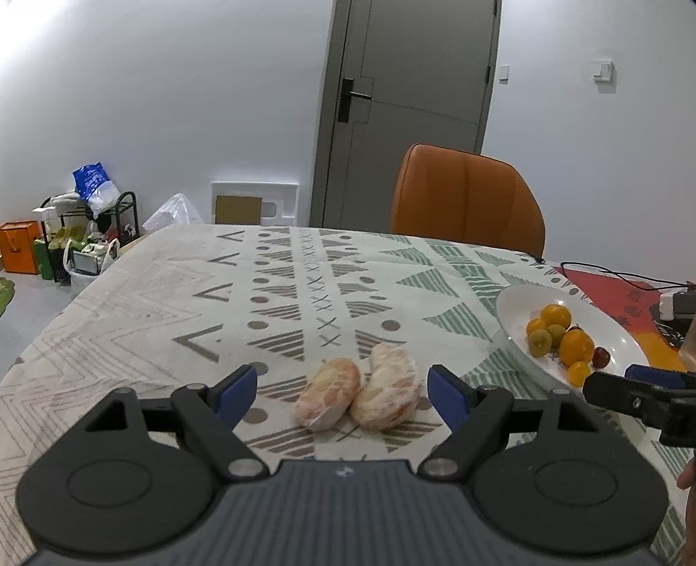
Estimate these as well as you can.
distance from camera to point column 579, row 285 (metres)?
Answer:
approx. 0.53 meters
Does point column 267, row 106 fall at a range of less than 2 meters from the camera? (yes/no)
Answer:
yes
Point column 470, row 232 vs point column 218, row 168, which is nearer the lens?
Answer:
point column 470, row 232
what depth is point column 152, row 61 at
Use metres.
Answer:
approx. 1.21 meters
